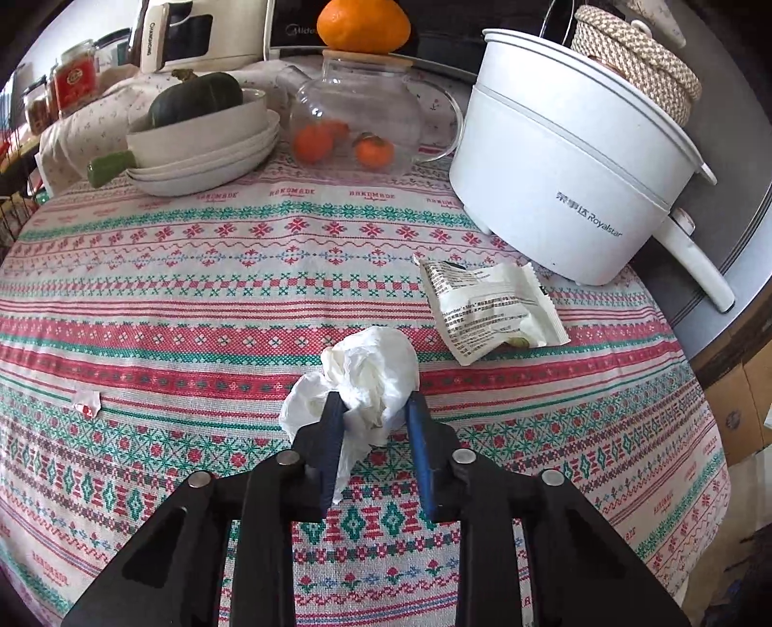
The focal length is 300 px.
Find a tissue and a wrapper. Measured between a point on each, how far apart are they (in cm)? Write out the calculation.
Tissue: pixel (371, 371), depth ≈ 10.7 cm
Wrapper: pixel (491, 308), depth ≈ 17.1 cm
Gap across the image ≈ 7.5 cm
Depth gap = 17.1 - 10.7 = 6.4 cm
Distance = √(gap across the image² + depth gap²) = √(7.5² + 6.4²) = 9.9 cm
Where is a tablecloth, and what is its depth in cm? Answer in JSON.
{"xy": [192, 299], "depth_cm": 15.9}
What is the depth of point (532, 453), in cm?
14.2
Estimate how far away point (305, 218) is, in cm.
21.6
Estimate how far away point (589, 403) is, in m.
0.17
